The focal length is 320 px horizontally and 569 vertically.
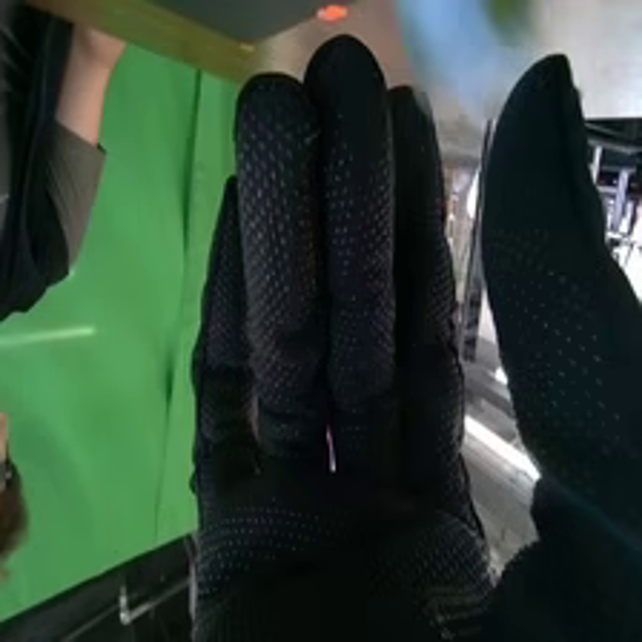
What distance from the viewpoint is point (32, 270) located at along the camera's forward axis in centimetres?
61.2

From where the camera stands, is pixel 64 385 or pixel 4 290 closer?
pixel 4 290

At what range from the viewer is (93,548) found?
1186 millimetres

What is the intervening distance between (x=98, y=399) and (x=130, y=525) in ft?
1.123

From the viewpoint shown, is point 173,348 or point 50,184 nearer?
point 50,184

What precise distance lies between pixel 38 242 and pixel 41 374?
498 millimetres

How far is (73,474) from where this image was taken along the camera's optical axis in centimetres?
108.7

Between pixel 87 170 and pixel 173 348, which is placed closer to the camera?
pixel 87 170

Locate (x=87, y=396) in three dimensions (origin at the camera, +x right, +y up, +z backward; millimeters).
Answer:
(-781, -145, -1058)

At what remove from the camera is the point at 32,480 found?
1021 millimetres

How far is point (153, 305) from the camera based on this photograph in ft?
3.657

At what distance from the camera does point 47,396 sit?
3.255ft

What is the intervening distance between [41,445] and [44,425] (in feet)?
0.139

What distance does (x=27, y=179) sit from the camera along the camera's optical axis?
0.578 m

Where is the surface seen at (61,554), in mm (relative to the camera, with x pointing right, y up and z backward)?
(-925, -468, -1131)

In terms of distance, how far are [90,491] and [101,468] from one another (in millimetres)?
59

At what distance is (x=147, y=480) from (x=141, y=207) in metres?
0.597

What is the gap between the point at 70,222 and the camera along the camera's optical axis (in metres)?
0.656

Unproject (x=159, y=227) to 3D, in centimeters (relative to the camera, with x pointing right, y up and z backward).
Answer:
(-54.9, 17.0, -107.3)

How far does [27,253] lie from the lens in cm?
59.6

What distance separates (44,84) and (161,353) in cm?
67.2
